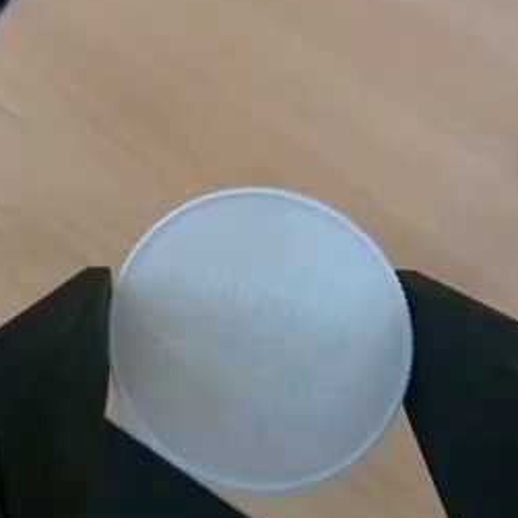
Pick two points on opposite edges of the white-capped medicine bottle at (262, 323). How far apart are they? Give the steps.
Physical size ≈ 4.3 cm
Edge pixels: (262, 188), (262, 492)
Size in pixels = 492 − 188 = 304 px
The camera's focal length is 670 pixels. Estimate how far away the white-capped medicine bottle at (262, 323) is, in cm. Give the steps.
Depth = focal length × physical size / size in pixels = 670 × 4.3 / 304 = 9.5 cm
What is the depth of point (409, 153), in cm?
17.9
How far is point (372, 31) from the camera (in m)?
0.18
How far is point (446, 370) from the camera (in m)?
0.09
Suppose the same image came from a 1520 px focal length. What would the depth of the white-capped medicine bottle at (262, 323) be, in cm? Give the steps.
Depth = focal length × physical size / size in pixels = 1520 × 4.3 / 304 = 21.5 cm
